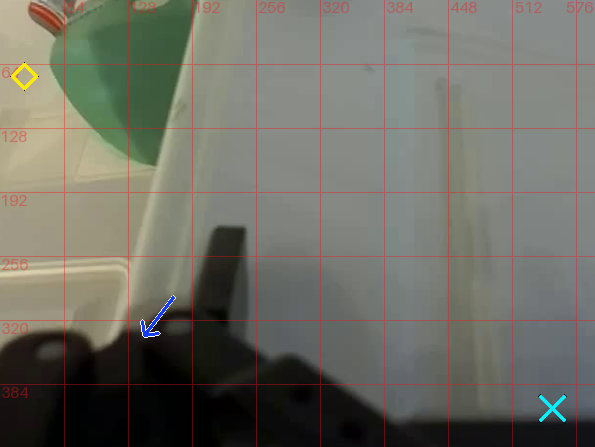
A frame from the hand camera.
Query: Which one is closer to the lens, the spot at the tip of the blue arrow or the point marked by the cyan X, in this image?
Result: That's the spot at the tip of the blue arrow.
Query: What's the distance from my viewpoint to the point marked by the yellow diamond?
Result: Depth: 792 millimeters.
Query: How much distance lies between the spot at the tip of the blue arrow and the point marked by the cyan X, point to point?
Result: 108 millimeters or so.
